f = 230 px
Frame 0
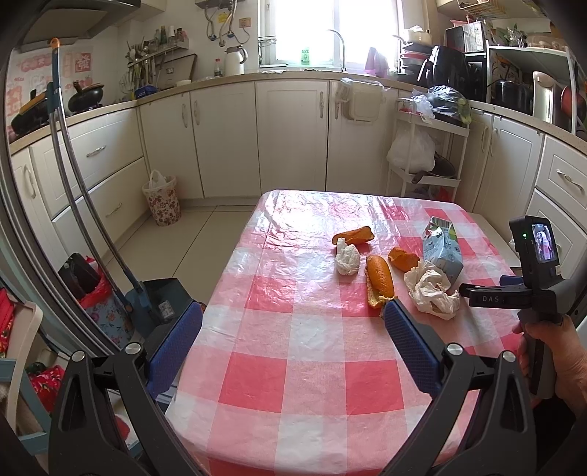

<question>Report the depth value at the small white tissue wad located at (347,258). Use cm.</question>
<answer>29.6 centimeters</answer>
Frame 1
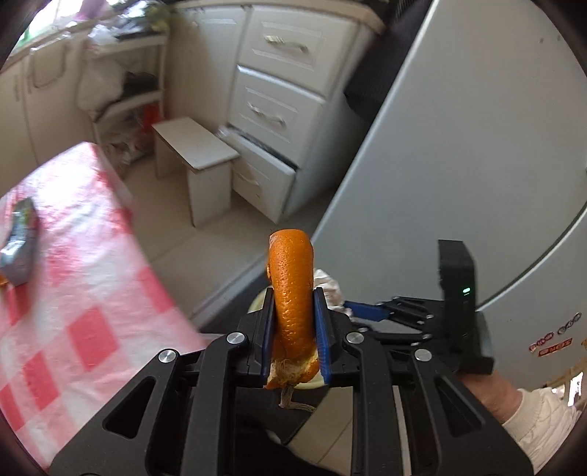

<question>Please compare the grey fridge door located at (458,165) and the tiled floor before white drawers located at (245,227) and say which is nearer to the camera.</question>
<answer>the grey fridge door</answer>
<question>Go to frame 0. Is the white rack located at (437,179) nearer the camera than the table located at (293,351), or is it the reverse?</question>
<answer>the table</answer>
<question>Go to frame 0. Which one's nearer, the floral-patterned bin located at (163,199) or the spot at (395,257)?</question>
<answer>the spot at (395,257)</answer>
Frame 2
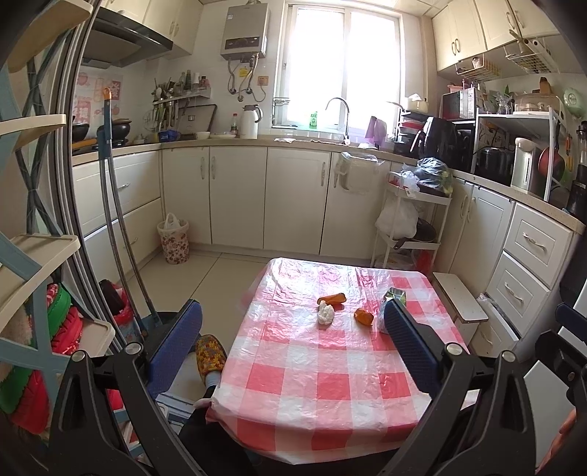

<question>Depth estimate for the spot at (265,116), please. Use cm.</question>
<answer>162.8 centimeters</answer>
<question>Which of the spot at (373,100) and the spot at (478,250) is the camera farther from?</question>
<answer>the spot at (373,100)</answer>
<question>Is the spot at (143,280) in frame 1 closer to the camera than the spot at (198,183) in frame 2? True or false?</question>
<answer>true</answer>
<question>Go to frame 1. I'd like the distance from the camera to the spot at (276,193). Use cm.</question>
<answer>67.8 centimeters</answer>
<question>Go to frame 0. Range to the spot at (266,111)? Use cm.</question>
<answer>102.1 centimeters</answer>
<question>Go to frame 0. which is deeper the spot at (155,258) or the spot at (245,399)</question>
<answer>the spot at (155,258)</answer>
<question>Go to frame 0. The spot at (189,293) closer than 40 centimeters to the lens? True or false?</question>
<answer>false</answer>
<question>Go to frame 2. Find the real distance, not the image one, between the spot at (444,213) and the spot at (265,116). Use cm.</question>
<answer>148.1 centimeters</answer>
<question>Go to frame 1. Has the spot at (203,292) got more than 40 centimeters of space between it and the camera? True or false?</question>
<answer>true</answer>
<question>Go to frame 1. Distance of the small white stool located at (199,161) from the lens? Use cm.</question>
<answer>59.8 centimeters</answer>
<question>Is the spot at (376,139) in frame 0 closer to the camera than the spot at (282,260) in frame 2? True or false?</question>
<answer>false</answer>
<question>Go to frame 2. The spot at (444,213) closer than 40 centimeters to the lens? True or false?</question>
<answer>false</answer>
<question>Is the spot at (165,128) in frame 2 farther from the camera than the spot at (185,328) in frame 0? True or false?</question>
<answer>true</answer>
